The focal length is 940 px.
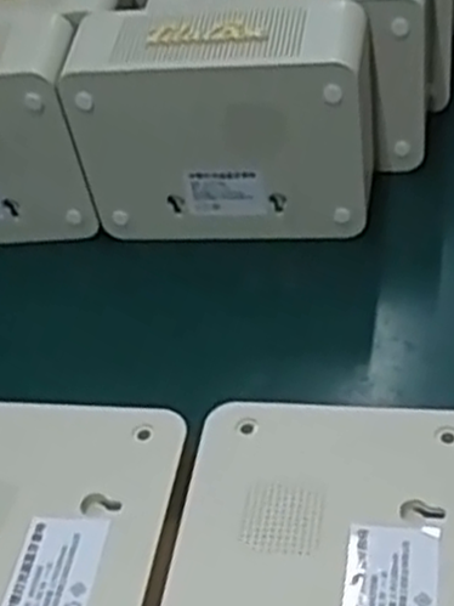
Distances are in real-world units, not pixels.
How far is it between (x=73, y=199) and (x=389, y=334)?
6.97 inches

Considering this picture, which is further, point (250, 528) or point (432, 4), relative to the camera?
point (432, 4)

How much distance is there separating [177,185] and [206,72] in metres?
0.069

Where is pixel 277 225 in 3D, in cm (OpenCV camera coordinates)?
(2.6, -3.9, 47.9)

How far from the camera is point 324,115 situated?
429 mm

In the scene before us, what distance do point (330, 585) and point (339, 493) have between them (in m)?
0.034

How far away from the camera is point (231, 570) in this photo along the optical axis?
296 millimetres

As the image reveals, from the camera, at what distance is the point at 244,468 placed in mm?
323

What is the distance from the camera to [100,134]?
455 mm

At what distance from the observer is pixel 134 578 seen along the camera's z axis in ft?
0.980

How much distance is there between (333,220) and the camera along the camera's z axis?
0.471 m

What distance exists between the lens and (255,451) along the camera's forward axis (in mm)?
327

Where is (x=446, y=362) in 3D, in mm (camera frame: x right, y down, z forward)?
(97, 27, 412)

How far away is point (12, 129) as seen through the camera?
1.514 ft

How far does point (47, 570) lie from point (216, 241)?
22.8 centimetres

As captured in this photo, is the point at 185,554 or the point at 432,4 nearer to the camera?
the point at 185,554

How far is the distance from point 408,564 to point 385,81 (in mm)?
267

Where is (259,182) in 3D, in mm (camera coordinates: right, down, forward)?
(16, -58, 463)

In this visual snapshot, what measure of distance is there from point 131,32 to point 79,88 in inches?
1.49

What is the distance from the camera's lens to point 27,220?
50.1cm

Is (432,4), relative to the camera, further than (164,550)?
Yes
